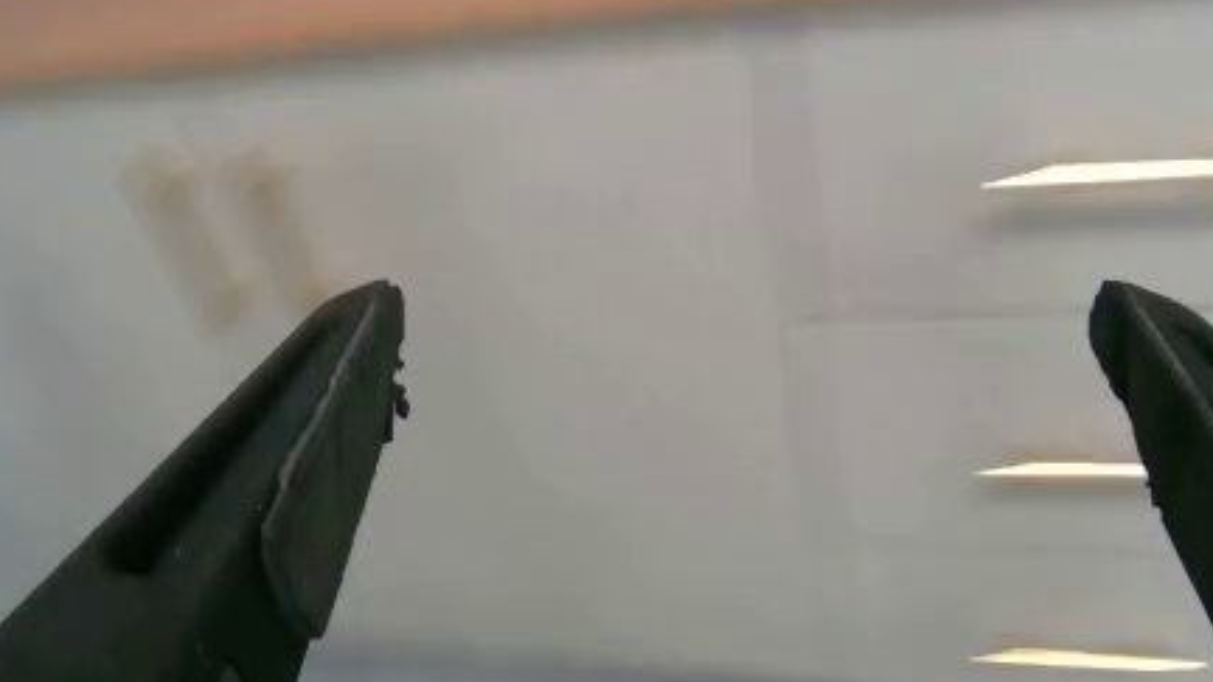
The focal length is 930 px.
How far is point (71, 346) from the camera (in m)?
0.819
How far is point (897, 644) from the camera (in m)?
0.845
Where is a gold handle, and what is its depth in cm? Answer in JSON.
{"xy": [161, 178], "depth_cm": 68.5}
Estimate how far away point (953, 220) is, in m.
0.591
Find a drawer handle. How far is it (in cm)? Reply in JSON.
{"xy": [1197, 169], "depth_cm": 53.0}
